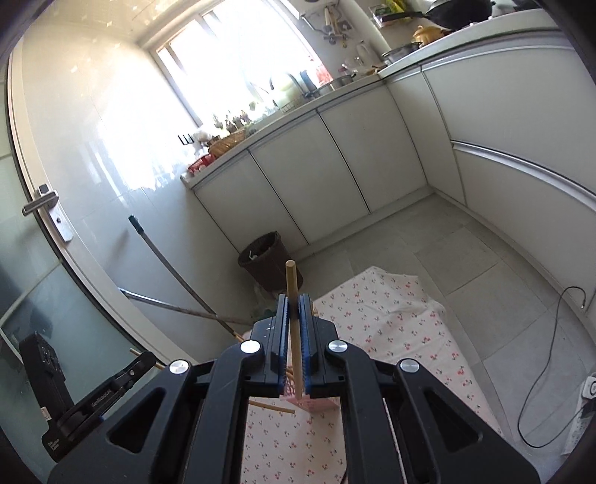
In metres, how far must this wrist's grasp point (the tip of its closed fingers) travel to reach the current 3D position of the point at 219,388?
0.078

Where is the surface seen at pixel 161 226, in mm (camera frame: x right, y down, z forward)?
(-565, -83, 865)

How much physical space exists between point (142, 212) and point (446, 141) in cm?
127.2

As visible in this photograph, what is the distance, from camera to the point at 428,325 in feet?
1.297

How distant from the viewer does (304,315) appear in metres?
0.101

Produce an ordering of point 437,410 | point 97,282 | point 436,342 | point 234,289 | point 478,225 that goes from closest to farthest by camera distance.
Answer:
1. point 437,410
2. point 436,342
3. point 97,282
4. point 478,225
5. point 234,289

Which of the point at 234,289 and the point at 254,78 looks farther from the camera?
the point at 254,78

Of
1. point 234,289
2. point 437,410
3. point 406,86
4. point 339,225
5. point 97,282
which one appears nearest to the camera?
point 437,410

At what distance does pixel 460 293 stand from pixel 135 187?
52.45 inches

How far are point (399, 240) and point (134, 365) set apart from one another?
1.145 metres

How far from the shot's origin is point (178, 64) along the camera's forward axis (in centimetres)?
130.4

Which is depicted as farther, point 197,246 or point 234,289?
point 234,289

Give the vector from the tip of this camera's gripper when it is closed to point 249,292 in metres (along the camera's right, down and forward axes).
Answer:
(-0.253, 0.225, 1.136)

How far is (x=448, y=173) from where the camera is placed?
0.835 metres

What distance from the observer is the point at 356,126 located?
3.310 ft

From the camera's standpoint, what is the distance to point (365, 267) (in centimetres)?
106.0

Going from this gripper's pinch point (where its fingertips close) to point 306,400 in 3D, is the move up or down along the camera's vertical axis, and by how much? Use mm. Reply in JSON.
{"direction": "down", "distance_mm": 236}

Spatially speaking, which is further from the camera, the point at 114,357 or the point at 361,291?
the point at 361,291

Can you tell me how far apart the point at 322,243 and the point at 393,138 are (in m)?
0.729

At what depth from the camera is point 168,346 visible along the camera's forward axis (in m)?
0.522

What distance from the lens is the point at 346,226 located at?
1.294 m

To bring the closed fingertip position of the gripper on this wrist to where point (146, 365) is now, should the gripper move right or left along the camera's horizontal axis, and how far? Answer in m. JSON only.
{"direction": "left", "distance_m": 0.159}

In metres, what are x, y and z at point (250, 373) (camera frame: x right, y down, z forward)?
(-0.014, 0.041, 0.066)

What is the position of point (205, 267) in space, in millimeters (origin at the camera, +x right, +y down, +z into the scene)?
(-420, 99, 1027)

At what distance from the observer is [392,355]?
0.392 metres

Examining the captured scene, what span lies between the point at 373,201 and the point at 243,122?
1.116 metres

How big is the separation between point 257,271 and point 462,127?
3.549 feet
